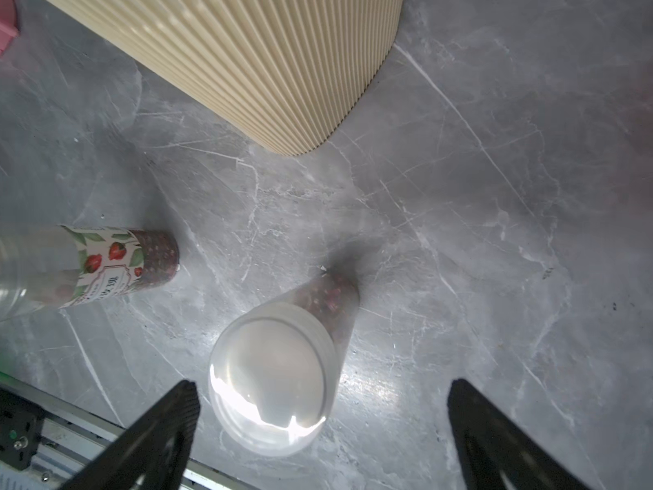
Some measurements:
Query: whats closer to the camera the spot at pixel x=495, y=105 or the spot at pixel x=41, y=358
Result: spot at pixel x=495, y=105
Query: Please compare the spot at pixel x=385, y=272 and the spot at pixel x=138, y=423 and say which is nearer to the camera.
Result: spot at pixel x=138, y=423
Query: Less than 20 centimeters between the lens and the spot at pixel x=402, y=95? Reply YES or NO.
Result: NO
